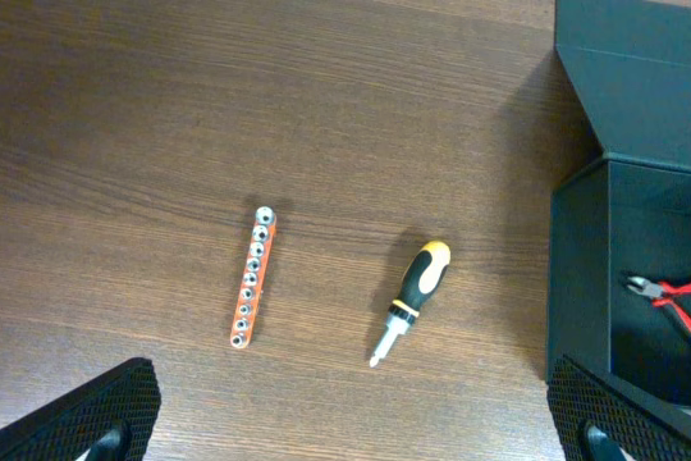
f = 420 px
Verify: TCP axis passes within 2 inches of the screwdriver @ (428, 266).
no
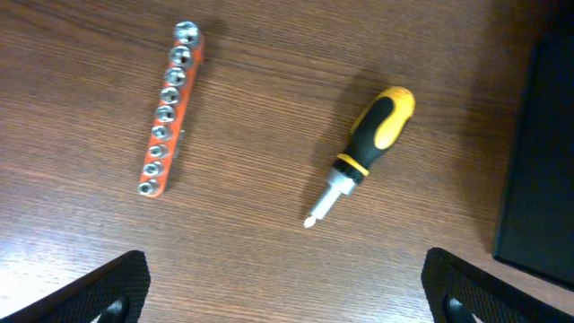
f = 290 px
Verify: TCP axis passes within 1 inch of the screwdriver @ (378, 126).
no
